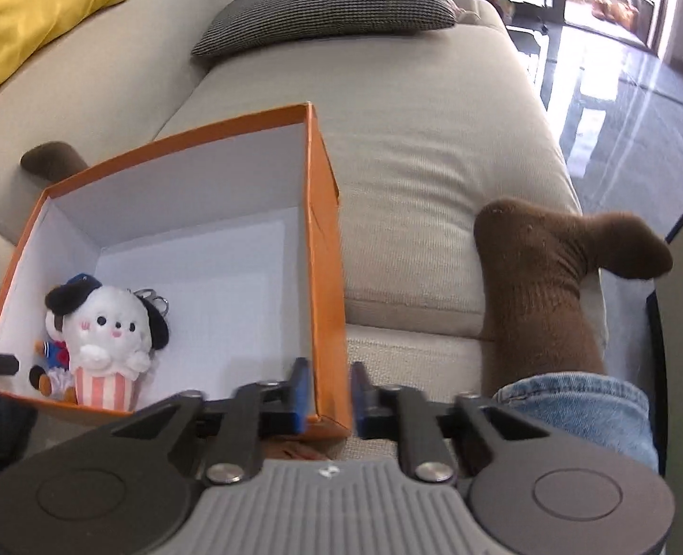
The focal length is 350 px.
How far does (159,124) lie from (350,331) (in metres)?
0.500

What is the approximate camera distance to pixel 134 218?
0.305 meters

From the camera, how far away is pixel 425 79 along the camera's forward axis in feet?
1.366

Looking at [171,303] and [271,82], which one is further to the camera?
[271,82]

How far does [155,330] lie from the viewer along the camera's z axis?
0.260m

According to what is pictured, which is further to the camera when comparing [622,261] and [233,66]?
[233,66]

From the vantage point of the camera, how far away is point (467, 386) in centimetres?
22.6

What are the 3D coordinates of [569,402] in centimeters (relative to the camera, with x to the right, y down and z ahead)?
(12.0, 6.4, 14.9)

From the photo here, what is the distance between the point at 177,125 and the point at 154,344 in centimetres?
37.7

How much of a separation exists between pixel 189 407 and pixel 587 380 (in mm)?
190

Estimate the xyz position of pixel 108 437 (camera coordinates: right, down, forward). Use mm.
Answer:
(-49, 33, 57)

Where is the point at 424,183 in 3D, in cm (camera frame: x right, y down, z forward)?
(7.9, -8.9, 32.3)

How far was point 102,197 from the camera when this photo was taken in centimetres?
27.4

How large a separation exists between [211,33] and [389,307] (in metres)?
0.623

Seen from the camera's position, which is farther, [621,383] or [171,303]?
[171,303]

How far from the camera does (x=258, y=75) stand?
49.4cm

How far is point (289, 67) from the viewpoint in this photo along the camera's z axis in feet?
1.601

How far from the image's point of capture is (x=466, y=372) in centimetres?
23.2

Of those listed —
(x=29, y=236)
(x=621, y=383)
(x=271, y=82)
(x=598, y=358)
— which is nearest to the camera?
(x=621, y=383)

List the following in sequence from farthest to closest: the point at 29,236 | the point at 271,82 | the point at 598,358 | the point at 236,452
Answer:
the point at 271,82, the point at 29,236, the point at 598,358, the point at 236,452

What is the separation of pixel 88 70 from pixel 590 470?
0.653 metres

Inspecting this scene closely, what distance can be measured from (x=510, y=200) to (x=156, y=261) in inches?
13.07

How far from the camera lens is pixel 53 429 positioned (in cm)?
23.8
